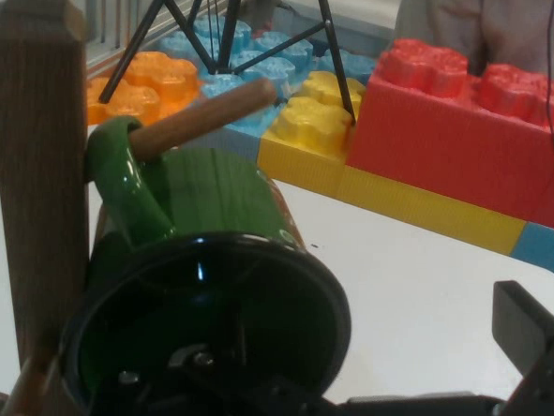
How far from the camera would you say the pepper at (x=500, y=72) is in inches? not visible
Find a green mug. Give the pixel, then the depth in inches. (x=214, y=213), 7.2 in
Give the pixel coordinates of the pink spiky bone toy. not in the image
